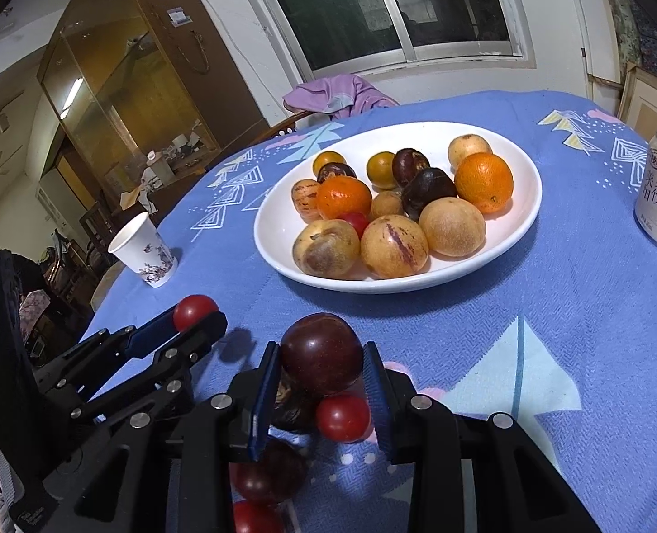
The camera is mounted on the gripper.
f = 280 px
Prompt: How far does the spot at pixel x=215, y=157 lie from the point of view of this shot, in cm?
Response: 102.4cm.

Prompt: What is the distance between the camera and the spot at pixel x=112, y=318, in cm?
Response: 31.0cm.

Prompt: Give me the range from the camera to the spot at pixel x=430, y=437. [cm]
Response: 5.9cm.

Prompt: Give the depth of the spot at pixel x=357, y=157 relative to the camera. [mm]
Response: 316mm.

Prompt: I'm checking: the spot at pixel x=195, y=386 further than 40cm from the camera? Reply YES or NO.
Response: NO.

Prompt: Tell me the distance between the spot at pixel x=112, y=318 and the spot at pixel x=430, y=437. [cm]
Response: 42.3cm.

